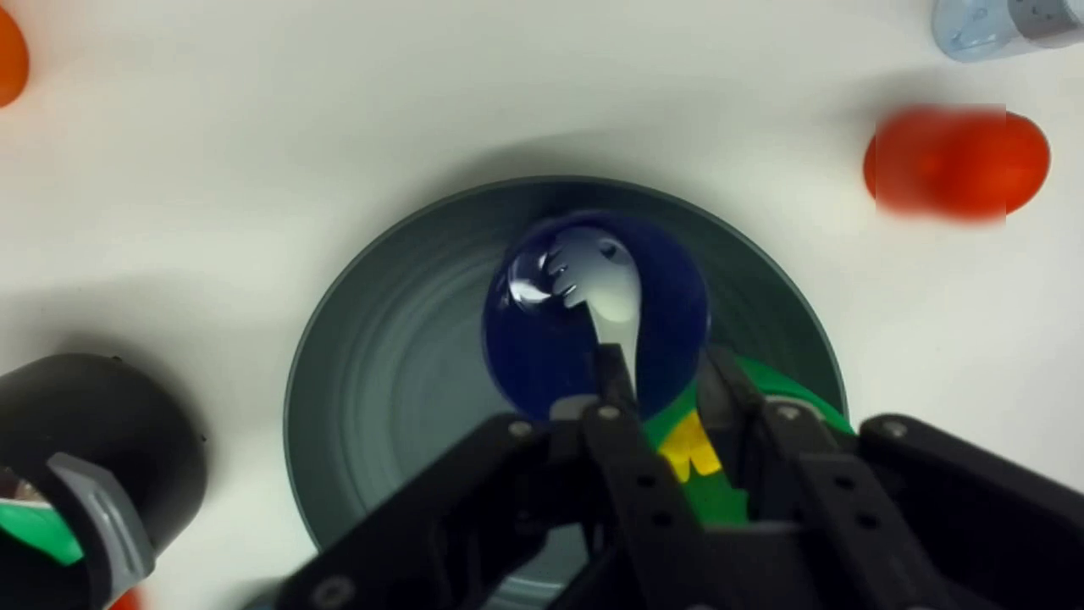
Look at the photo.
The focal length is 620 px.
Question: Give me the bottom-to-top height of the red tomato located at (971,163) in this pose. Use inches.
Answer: It stands 2.3 inches high.

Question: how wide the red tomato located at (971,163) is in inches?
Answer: About 1.6 inches.

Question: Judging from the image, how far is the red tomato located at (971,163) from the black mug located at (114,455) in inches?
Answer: It's about 13.7 inches.

